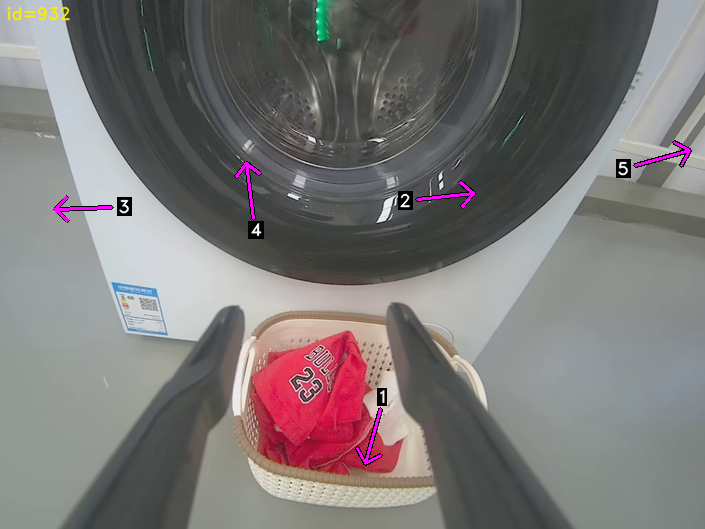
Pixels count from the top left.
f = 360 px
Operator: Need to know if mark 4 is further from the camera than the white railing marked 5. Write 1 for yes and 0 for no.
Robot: 0
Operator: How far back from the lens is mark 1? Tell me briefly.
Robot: The range from the camera to mark 1 is 45.5 cm.
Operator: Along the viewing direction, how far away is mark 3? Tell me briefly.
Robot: Mark 3 lies at roughly 82.3 cm from the camera.
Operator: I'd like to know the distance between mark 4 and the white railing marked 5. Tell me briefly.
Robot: Taking depth into account, mark 4 and the white railing marked 5 are 162.6 cm apart.
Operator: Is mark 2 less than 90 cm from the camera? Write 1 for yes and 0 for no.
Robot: 1
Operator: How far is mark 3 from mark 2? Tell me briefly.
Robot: distance from mark 3 to mark 2 is roughly 98.1 cm
